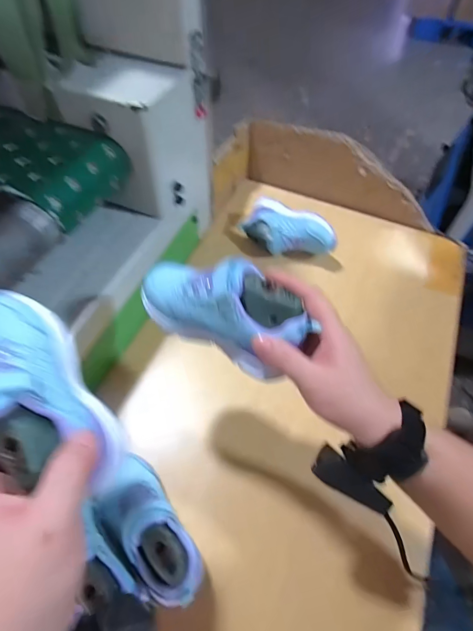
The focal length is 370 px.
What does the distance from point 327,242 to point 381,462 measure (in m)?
0.424

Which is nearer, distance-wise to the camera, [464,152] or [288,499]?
[288,499]

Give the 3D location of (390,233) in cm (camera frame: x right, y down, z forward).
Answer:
(30.2, -16.2, 73.2)

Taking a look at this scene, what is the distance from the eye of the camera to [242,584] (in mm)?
409

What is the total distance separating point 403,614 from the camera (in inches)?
15.79

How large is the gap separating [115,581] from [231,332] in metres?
0.269

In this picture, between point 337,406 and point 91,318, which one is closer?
point 337,406

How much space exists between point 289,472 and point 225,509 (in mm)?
90

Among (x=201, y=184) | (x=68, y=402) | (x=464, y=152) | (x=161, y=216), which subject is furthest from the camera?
(x=464, y=152)

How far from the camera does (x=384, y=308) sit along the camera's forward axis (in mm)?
626

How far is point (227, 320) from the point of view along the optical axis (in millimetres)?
330

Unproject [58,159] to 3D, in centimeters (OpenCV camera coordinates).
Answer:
(-20.9, -18.3, 43.7)

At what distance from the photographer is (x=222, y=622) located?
394 millimetres

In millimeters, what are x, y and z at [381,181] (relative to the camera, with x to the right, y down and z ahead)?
(277, -257, 713)

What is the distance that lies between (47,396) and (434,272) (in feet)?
2.267

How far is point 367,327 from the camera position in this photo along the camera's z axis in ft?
1.998

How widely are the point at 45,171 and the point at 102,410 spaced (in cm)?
30.2

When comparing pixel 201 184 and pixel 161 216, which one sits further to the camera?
pixel 201 184

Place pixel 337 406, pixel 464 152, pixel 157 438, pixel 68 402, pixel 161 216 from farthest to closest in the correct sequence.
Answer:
pixel 464 152
pixel 161 216
pixel 157 438
pixel 337 406
pixel 68 402

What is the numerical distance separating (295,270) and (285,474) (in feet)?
1.172

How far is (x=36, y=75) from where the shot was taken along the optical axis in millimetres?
442

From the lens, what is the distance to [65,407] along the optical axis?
0.246m

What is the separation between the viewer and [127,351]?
56.8 centimetres
